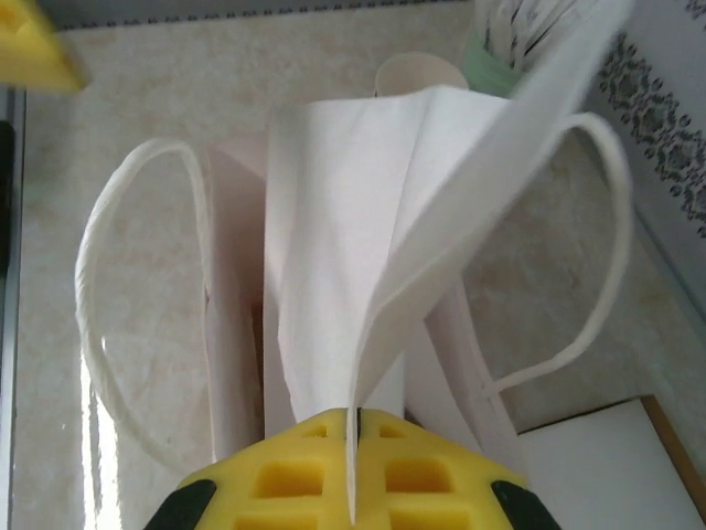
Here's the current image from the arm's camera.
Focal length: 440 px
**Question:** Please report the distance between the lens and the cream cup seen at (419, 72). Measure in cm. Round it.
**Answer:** 42cm

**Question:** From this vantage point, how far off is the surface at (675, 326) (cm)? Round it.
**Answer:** 50cm

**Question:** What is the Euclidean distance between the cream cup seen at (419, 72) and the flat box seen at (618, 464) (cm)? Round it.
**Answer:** 43cm

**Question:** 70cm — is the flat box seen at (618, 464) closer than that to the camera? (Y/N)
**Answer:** Y

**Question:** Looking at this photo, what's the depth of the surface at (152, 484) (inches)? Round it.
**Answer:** 15in

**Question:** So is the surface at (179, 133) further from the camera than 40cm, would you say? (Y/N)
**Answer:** Y

